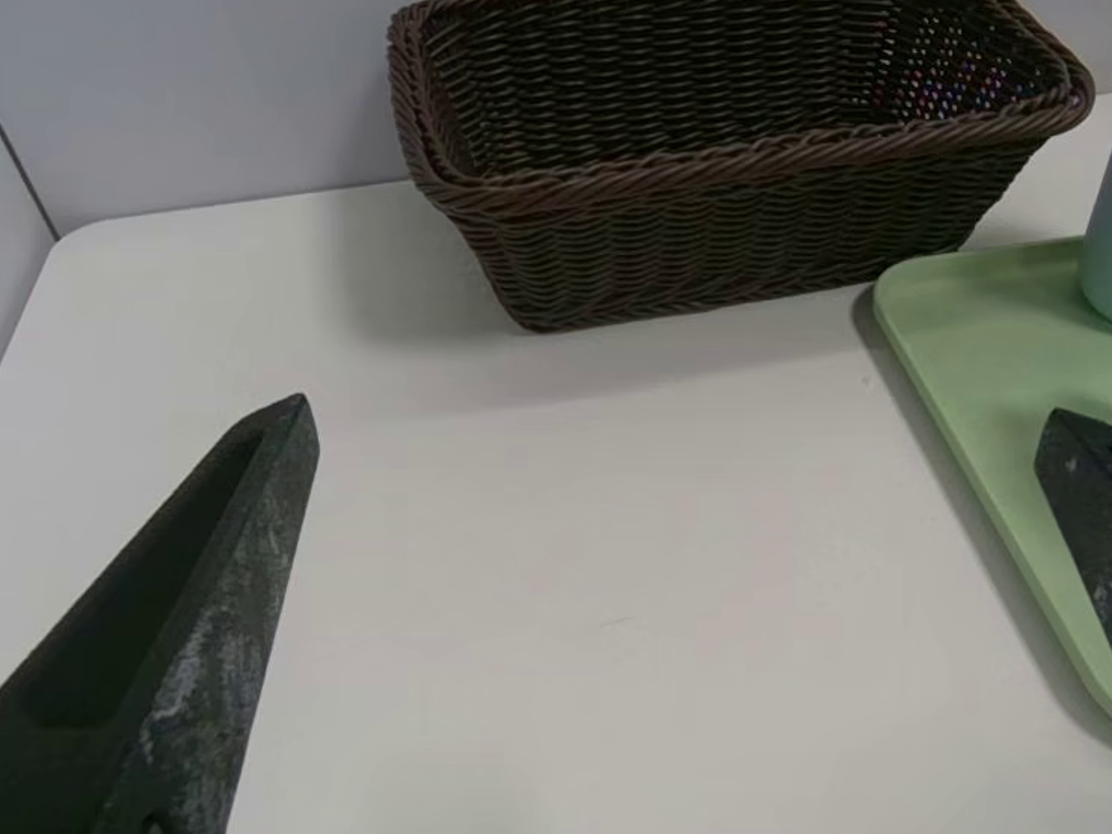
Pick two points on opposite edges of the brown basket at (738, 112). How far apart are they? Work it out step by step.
True span ~ 28.9 cm
Opposite edges: (410, 173), (1088, 77)
Apparent span = sqrt((1088 - 410)**2 + (173 - 77)**2) = 685 px
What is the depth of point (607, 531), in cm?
38.3
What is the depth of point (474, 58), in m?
0.51
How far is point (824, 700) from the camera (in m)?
0.33
